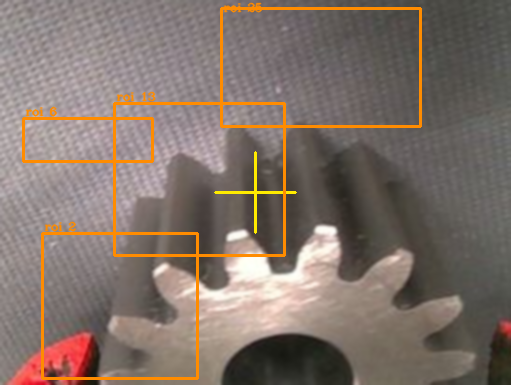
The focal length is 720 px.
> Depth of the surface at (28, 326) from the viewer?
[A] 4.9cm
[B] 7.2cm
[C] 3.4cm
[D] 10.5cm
[D]
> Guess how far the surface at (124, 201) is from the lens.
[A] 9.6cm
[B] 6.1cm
[A]
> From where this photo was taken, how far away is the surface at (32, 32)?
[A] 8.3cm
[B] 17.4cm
[A]
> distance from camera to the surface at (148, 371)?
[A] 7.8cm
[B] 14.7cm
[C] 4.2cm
[A]
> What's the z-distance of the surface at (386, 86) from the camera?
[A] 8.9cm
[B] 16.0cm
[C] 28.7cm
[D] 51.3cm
[A]
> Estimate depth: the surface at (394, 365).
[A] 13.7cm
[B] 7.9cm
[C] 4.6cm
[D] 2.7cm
[B]
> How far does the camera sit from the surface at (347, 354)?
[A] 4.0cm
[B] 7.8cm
[B]
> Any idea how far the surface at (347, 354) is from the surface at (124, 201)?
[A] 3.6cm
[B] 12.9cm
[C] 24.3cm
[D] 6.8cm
[A]
